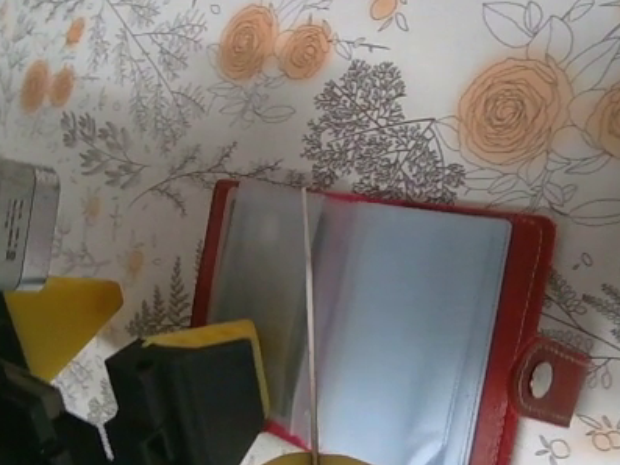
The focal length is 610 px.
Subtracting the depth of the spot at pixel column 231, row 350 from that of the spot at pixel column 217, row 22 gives 11.2 centimetres.
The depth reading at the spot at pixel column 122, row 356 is 19.8 centimetres.
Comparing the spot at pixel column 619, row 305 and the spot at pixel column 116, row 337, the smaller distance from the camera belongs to the spot at pixel column 619, row 305.
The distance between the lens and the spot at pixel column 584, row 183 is 19.5 centimetres.
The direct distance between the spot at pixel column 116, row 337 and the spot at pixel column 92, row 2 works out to 23.0 centimetres.
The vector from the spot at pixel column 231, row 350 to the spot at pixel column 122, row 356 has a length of 3.7 centimetres.
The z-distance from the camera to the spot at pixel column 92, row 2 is 41.1 centimetres.
